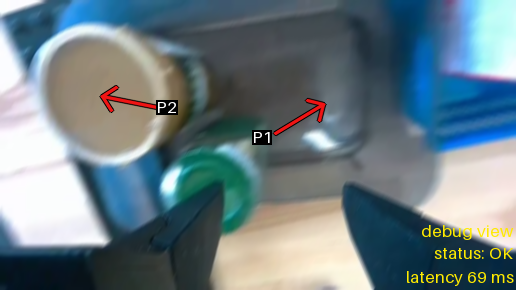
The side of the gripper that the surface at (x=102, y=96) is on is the left.
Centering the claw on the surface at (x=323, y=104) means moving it 4.3 cm to the right and 1.4 cm up.
